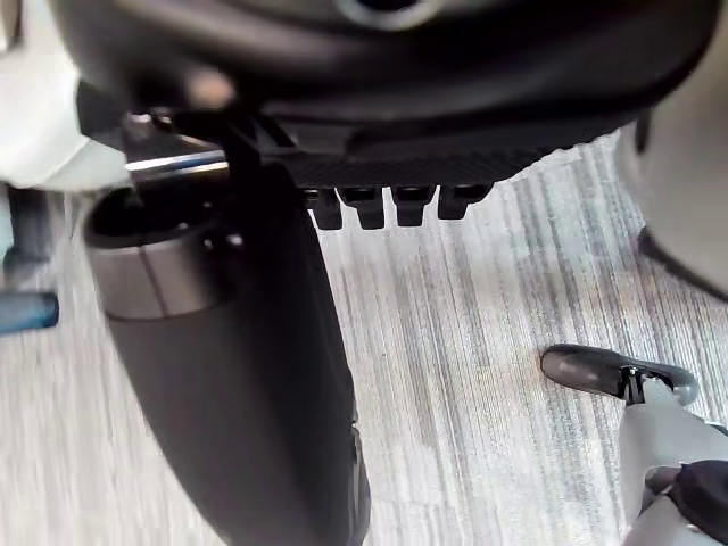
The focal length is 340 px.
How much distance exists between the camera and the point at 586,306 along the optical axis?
1.698 ft

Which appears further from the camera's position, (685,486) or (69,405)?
(69,405)

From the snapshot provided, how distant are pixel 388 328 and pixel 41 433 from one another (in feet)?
5.252

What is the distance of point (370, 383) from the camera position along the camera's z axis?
65.3 cm

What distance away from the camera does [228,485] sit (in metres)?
0.053

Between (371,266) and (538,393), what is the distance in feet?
1.154

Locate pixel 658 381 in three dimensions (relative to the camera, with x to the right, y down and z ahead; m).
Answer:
(0.393, 0.144, 0.473)

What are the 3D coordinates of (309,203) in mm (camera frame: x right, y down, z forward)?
(-17, -20, 95)

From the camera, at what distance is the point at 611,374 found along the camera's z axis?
484 mm

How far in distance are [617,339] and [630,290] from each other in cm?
7.3

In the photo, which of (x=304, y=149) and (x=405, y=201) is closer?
(x=304, y=149)

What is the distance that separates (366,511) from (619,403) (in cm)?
55.7

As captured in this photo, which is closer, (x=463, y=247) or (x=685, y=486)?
(x=685, y=486)

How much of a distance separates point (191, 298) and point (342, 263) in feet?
2.119

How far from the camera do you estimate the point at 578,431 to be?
1.700 ft

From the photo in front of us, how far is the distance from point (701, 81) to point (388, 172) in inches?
5.21

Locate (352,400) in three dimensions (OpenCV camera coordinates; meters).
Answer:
(-0.004, 0.026, 0.073)

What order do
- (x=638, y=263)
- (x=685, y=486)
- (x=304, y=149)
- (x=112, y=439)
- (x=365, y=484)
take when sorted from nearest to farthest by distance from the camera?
(x=304, y=149)
(x=365, y=484)
(x=685, y=486)
(x=638, y=263)
(x=112, y=439)

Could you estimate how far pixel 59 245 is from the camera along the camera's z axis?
130.2 centimetres

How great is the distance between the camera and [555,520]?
1.734 ft

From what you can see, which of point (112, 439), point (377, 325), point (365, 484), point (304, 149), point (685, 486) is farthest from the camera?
point (112, 439)

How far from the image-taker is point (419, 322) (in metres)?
0.615

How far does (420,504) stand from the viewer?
0.612 metres
